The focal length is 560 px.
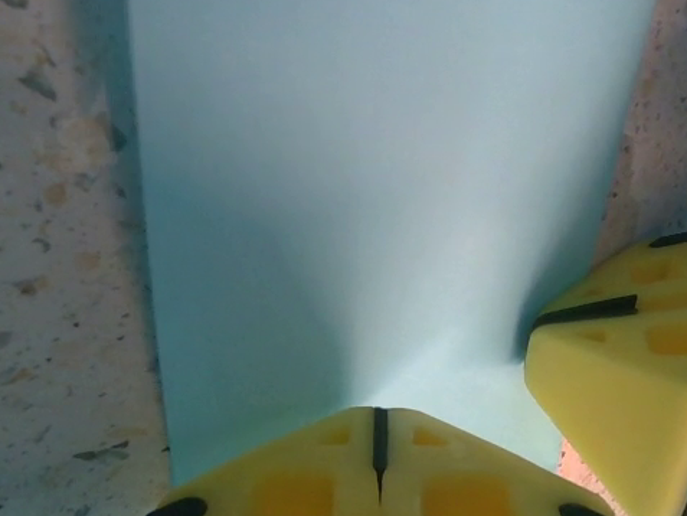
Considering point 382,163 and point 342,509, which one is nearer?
point 342,509

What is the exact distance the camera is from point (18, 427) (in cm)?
7.2

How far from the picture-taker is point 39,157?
63 millimetres

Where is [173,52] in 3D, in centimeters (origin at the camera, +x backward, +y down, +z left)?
(-6.6, -2.4, 2.0)

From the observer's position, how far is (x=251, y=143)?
0.075 metres

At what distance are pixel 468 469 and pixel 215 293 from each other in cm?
4.1

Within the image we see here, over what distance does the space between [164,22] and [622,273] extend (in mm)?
107

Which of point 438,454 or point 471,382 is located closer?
point 438,454

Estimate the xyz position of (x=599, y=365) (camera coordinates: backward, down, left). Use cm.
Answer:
(-10.0, 1.9, -4.6)

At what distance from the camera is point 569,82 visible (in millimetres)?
101

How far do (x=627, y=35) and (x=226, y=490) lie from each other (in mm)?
107

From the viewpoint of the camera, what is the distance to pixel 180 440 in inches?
3.36

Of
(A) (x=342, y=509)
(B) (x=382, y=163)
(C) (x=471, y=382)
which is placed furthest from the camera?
(C) (x=471, y=382)

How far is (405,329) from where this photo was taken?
4.03 inches

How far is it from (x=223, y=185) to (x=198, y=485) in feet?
0.122

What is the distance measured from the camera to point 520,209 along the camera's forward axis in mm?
107

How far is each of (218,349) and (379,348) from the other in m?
0.030

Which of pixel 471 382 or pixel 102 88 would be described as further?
pixel 471 382

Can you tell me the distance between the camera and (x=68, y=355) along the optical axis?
7.3 centimetres

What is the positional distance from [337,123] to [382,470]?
0.154 ft

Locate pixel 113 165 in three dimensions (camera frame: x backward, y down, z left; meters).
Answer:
(-0.067, -0.011, 0.027)

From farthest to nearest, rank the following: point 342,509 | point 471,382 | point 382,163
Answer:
point 471,382 > point 382,163 > point 342,509

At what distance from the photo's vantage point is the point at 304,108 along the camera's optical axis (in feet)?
0.252
